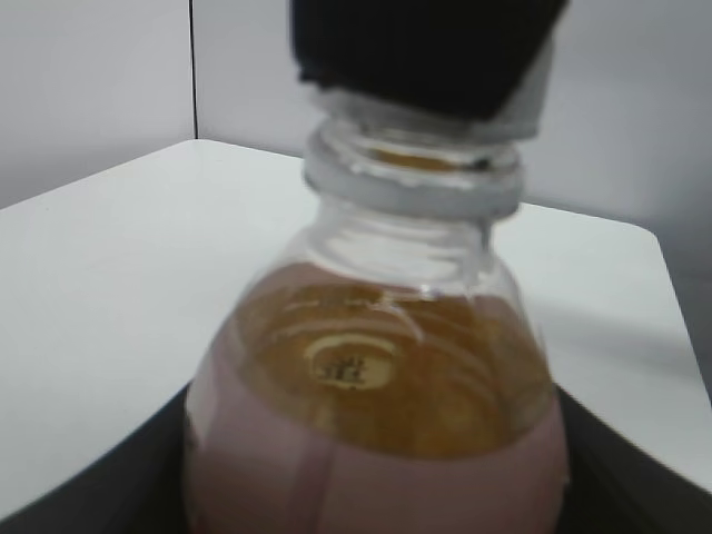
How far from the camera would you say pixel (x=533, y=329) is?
15.0in
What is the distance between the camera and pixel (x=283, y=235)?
19.1in
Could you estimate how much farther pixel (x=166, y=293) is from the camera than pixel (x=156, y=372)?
2.9in
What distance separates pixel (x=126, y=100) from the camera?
25.4in
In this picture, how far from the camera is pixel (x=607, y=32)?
21.4in
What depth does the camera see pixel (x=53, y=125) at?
22.8in
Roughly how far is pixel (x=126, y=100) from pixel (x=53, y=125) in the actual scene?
3.6in
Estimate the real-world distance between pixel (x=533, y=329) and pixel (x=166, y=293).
10.2in
